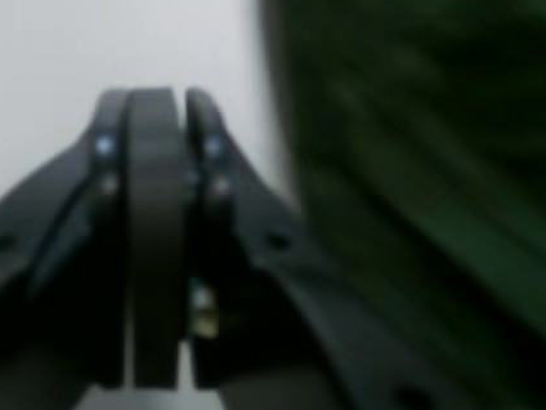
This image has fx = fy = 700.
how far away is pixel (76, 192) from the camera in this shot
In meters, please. Approx. 0.091m
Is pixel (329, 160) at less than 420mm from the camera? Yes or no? Yes
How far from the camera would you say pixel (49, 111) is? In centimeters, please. Approx. 18.5cm
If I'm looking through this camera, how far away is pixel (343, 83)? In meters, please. Approx. 0.195m
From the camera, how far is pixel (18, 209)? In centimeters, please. Approx. 8.6cm
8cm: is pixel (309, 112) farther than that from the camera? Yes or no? Yes
